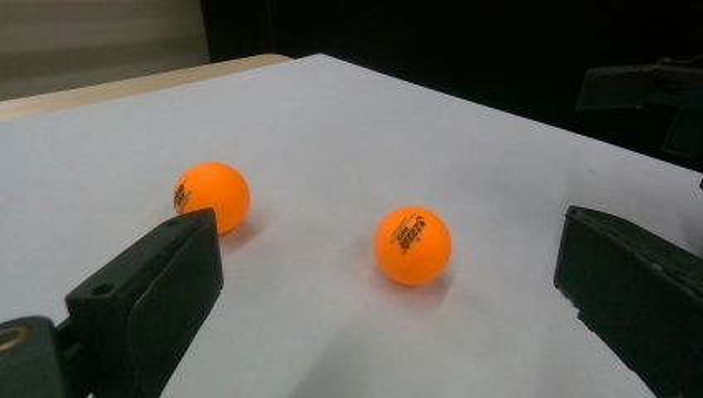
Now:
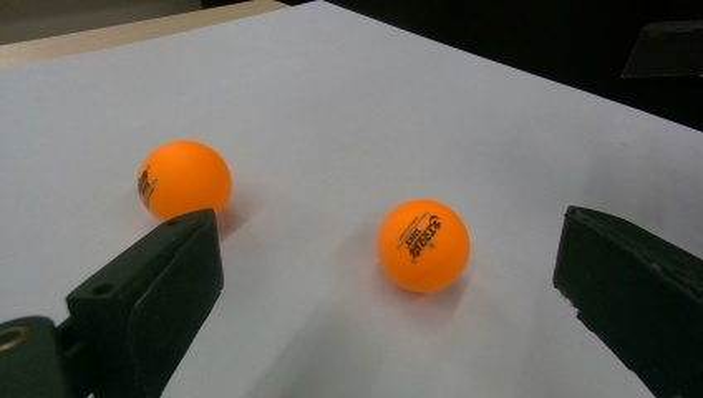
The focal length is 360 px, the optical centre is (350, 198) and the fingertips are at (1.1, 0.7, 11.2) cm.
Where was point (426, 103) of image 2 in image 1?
[418, 137]
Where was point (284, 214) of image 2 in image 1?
[293, 225]
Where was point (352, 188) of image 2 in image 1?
[352, 205]
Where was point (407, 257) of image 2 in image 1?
[398, 251]
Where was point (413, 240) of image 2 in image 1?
[402, 235]
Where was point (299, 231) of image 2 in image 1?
[306, 239]
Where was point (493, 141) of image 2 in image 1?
[477, 167]
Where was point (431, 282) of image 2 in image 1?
[420, 273]
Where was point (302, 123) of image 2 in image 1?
[309, 152]
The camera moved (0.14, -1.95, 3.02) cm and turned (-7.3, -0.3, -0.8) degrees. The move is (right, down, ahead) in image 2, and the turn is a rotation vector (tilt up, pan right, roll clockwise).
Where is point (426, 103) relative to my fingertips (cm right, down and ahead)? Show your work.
In image 1: (418, 137)
Lens distortion: small, but the parallax is too slight for a reliable depth
Estimated depth ≈ 29.8 cm
Right of the camera = (x − centre x) × depth ÷ focal length = (426 − 350) × 29.8 ÷ 360 = 6.3 cm
Down from the camera = (y − centre y) × depth ÷ focal length = (103 − 198) × 29.8 ÷ 360 = -7.9 cm
Offset = (right, down, depth) − fingertips = (6.3, -7.9, 29.8) − (1.1, 0.7, 11.2) = (5.2, -8.6, 18.6) cm
Between the fingers? no
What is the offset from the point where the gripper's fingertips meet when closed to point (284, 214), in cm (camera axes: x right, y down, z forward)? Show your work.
In image 1: (293, 225)
Lens distortion: small
Without the rotation = (293, 225) rotated by (7.3, 0.3, 0.8) degrees = (295, 178)
Shift in y = 178 − 214 = -36 px
Pixels from centre = 178 − 198 = -20 px
Depth = (focal length × move down − pixels from centre × move ahead) ÷ shift = (360 × (-1.95) − (-20) × 3.02) ÷ (-36) = (-702 − (-60.4)) ÷ (-36) = -641.6 ÷ (-36) = 17.8 cm
Right of the camera = (x − centre x) × depth ÷ focal length = (284 − 350) × 17.8 ÷ 360 = -3.3 cm
Down from the camera = (y − centre y) × depth ÷ focal length = (214 − 198) × 17.8 ÷ 360 = 0.8 cm
Offset = (right, down, depth) − fingertips = (-3.3, 0.8, 17.8) − (1.1, 0.7, 11.2) = (-4.4, 0.1, 6.6) cm
Between the fingers? no
